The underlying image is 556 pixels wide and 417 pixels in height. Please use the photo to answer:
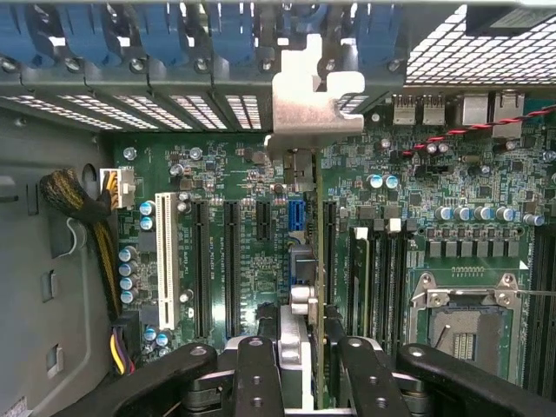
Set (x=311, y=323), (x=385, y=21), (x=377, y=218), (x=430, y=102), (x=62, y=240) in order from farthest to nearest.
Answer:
(x=377, y=218), (x=430, y=102), (x=62, y=240), (x=311, y=323), (x=385, y=21)

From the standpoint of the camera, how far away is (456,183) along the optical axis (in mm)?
221

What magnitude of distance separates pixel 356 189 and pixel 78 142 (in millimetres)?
166

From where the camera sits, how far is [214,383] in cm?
9.4

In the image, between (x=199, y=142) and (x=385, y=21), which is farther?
(x=199, y=142)

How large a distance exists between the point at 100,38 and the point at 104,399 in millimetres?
92

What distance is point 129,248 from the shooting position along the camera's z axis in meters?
0.218

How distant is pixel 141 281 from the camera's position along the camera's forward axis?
0.222 meters

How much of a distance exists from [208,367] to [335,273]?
5.55 inches

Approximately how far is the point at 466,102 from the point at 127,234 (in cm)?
21.9

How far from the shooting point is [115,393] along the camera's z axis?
79 millimetres

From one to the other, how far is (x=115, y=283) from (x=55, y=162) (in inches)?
3.35

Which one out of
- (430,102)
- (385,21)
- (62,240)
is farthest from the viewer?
(430,102)

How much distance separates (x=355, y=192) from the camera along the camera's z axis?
220mm

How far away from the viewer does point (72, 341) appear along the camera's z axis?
183 millimetres

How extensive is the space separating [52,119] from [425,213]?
0.703ft

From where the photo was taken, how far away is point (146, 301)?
22.4 cm

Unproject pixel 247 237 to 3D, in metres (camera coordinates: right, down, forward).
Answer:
(-0.019, 0.016, 0.221)

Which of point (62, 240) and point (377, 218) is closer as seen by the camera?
point (62, 240)

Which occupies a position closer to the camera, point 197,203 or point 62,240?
point 62,240

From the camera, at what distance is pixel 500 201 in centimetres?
22.3

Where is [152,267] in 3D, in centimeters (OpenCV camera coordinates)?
(-8.1, 3.5, 22.2)

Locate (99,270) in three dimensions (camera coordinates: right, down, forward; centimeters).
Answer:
(-11.1, 3.6, 21.1)
